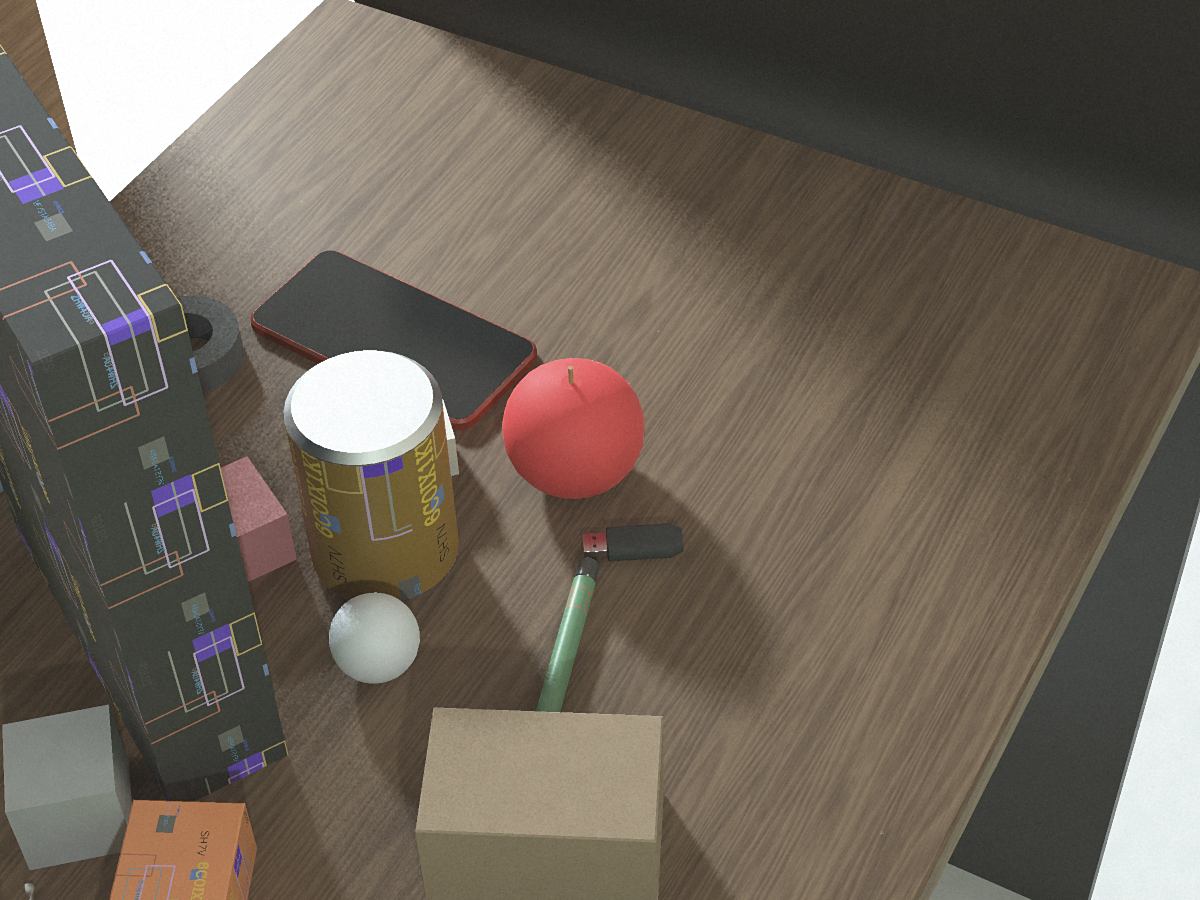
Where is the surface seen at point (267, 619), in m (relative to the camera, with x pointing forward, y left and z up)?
(1.027, 0.163, -0.083)

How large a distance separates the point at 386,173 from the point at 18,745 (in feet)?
1.520

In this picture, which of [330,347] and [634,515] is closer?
[634,515]

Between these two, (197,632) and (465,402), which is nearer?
(197,632)

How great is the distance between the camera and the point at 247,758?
0.957 meters

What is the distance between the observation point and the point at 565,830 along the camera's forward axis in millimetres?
870

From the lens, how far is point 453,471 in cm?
108.7

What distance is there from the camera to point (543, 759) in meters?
0.895

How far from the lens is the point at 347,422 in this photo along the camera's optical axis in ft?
3.164

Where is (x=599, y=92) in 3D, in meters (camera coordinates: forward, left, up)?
(1.303, 0.000, 0.222)

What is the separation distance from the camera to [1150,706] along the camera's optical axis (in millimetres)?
1890

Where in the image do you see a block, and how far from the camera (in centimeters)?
(66,786), 90.8 centimeters

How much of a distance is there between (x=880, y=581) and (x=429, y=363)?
0.275 metres

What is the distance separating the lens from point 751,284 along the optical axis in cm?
118.1

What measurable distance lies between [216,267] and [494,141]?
0.624ft

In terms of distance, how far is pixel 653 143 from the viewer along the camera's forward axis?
1268mm

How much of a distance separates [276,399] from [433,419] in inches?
7.47

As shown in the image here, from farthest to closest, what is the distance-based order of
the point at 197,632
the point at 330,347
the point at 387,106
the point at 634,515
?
the point at 387,106 → the point at 330,347 → the point at 634,515 → the point at 197,632
